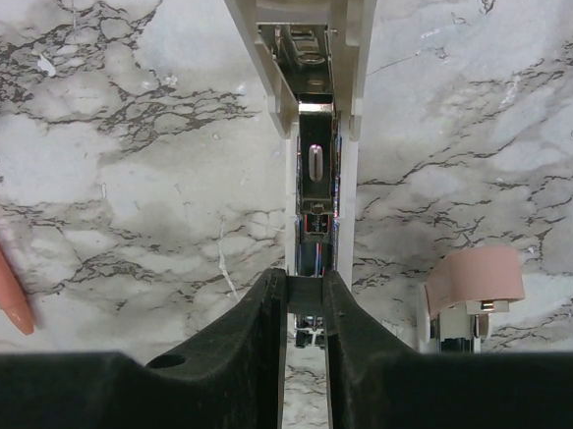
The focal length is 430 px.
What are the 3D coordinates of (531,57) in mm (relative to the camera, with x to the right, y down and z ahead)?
(98, -63, 164)

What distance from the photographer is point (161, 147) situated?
0.19 meters

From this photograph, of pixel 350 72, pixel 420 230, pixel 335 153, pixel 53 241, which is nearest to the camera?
pixel 350 72

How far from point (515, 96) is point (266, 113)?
103 millimetres

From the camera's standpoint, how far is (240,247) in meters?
0.20

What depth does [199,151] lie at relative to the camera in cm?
19.1

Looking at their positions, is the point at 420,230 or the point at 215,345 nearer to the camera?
the point at 215,345

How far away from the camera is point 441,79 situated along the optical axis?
170mm

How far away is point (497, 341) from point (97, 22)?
22.6 cm

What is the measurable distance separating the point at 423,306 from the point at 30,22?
203 millimetres

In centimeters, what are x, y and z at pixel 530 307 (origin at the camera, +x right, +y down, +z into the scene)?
(11.2, 4.3, 18.5)

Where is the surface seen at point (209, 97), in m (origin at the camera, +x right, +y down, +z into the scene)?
(-0.032, -0.050, 0.185)

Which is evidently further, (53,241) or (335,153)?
(53,241)

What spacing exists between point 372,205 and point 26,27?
0.543 ft

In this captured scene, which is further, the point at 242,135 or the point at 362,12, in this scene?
the point at 242,135

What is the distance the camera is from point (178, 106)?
188 millimetres

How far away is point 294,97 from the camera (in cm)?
12.8

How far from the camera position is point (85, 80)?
19.1 centimetres

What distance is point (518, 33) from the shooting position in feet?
0.53

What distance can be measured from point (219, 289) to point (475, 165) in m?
0.13

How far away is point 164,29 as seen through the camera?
182 mm

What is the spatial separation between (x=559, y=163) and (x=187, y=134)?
15.9 centimetres

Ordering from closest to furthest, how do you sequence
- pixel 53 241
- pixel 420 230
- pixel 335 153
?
pixel 335 153
pixel 420 230
pixel 53 241
